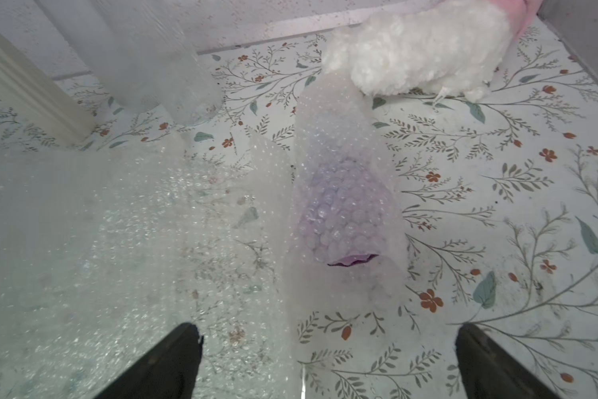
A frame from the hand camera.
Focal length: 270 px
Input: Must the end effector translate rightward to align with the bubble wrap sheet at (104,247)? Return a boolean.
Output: False
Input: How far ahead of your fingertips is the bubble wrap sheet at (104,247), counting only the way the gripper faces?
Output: Projected onto the approach axis, the distance from the fingertips to the bubble wrap sheet at (104,247) comes to 19.3 cm.
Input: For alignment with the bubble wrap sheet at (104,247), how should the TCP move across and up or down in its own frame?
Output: The sideways and vertical offset from the gripper's axis to the bubble wrap sheet at (104,247) is 27.1 cm to the left and 11.4 cm down.
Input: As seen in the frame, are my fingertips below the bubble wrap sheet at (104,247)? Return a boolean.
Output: True.
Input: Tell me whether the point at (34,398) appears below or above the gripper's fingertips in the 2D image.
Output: In the 2D image, the point at (34,398) is below the gripper's fingertips.
